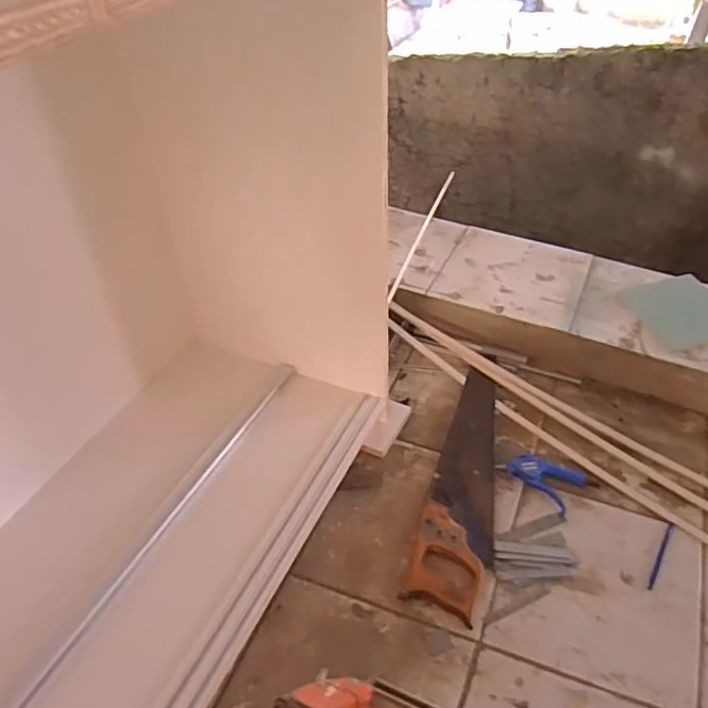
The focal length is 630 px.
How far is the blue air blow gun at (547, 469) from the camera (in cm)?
109.5
